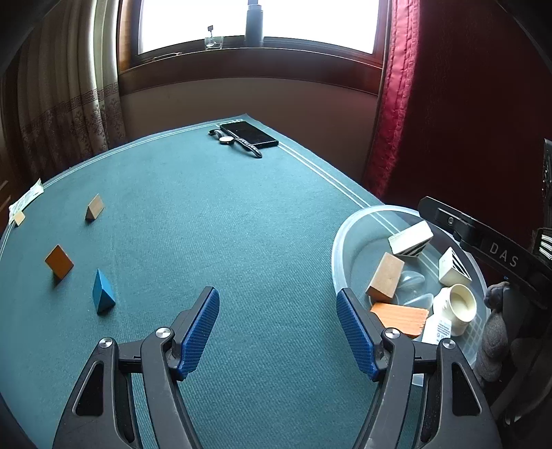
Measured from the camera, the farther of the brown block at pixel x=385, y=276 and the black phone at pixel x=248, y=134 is the black phone.
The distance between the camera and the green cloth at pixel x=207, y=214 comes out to 25.9 centimetres.
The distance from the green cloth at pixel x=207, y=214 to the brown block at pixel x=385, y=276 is 22.0 centimetres.
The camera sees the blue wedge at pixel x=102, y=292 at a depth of 14.3 centimetres.
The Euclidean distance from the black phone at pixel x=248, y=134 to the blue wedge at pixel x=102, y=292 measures 41.6 centimetres.
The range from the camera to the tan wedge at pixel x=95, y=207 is 23.0 centimetres.
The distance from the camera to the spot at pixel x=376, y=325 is 7.8 centimetres.
